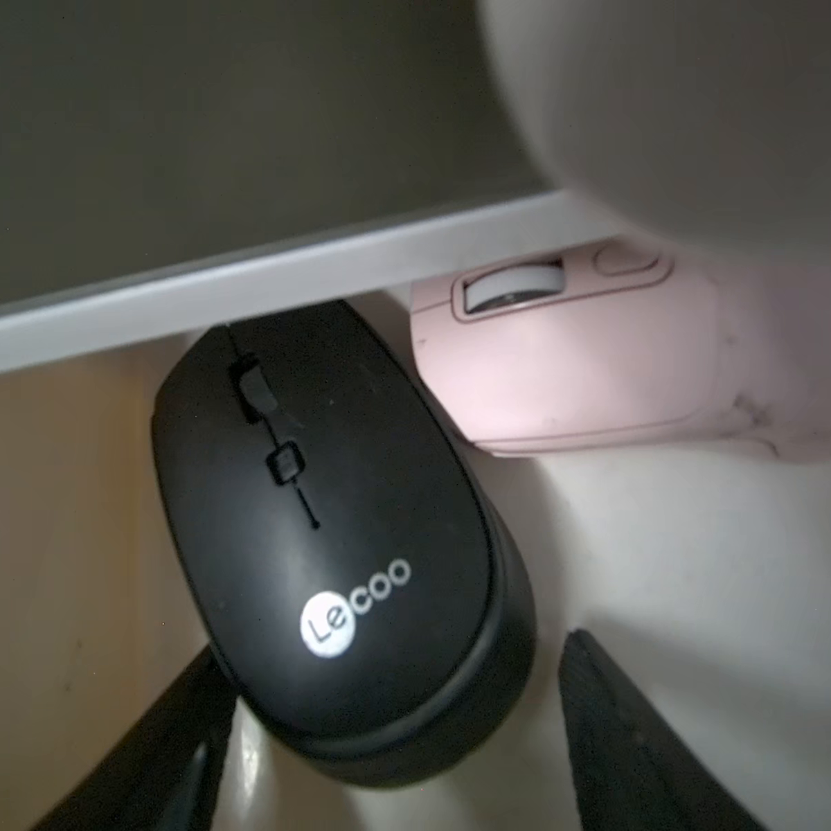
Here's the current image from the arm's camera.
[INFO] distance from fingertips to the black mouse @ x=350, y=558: 2.7 centimeters.
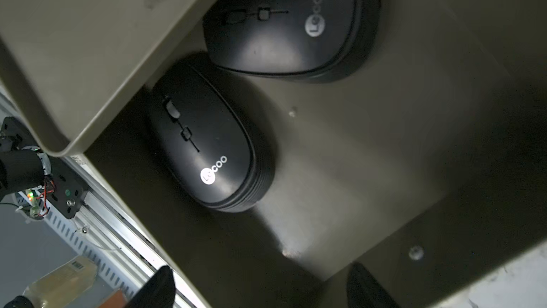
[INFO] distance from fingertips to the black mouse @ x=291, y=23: 12.1 centimeters.
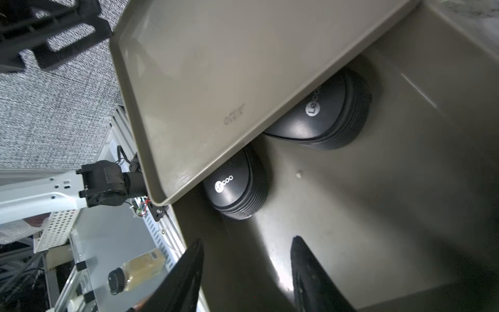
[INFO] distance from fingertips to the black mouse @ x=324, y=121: 8.9 centimeters.
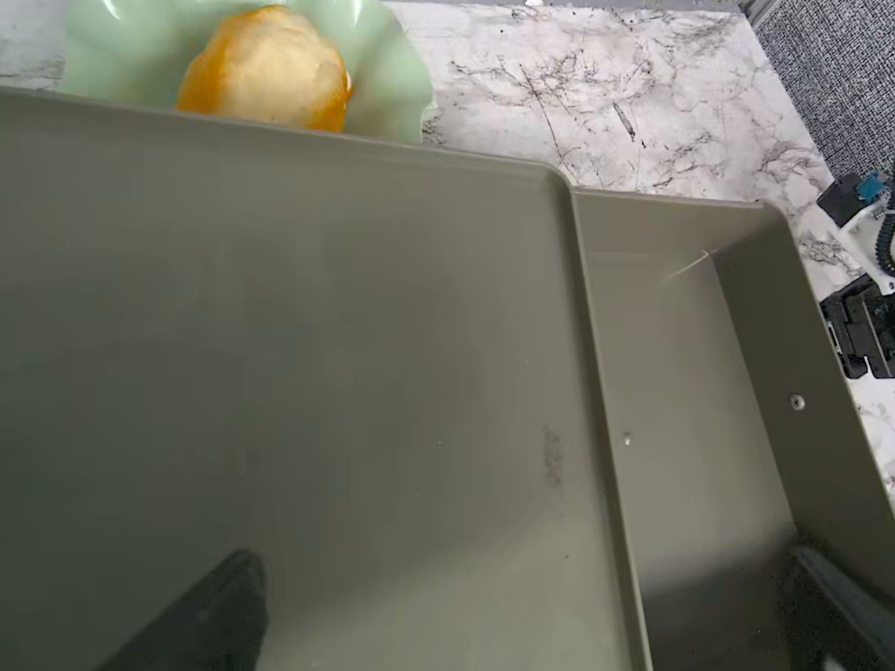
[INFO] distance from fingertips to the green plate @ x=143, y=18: 41.3 centimeters.
